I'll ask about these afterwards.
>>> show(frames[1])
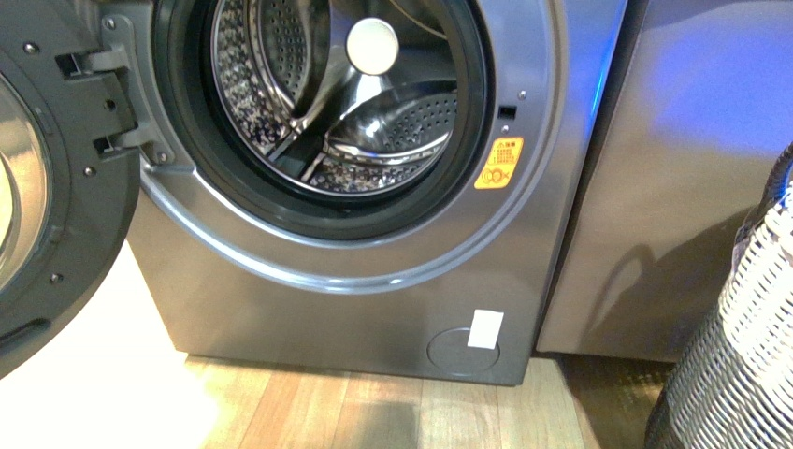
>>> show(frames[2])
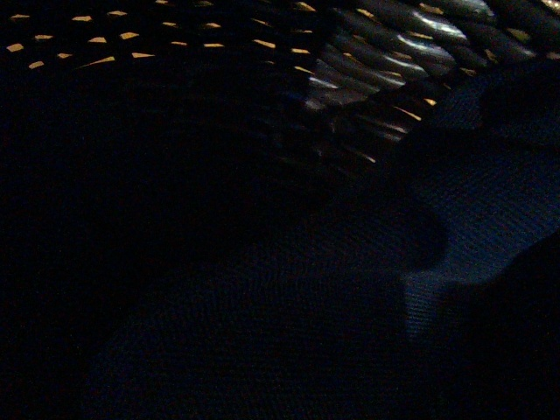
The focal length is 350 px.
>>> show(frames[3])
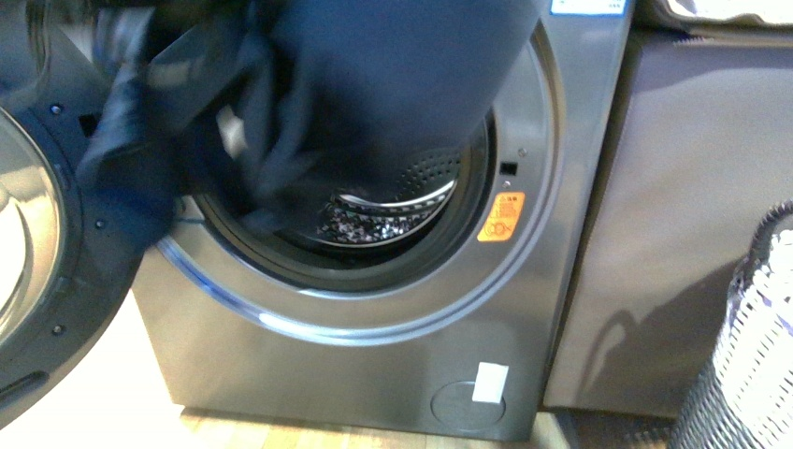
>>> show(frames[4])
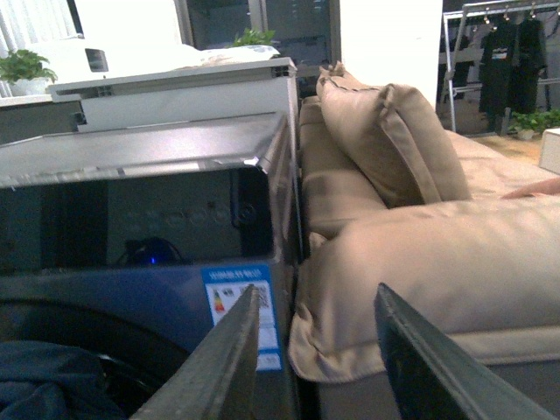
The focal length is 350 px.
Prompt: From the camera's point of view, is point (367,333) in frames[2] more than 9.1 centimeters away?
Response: Nope.

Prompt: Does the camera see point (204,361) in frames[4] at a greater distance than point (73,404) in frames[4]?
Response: Nope.

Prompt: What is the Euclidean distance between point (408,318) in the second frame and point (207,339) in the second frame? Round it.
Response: 4 centimeters.

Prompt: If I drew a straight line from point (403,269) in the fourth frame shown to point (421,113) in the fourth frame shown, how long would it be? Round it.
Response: 33 centimeters.

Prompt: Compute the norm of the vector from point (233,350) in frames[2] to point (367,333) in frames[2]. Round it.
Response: 3 centimeters.

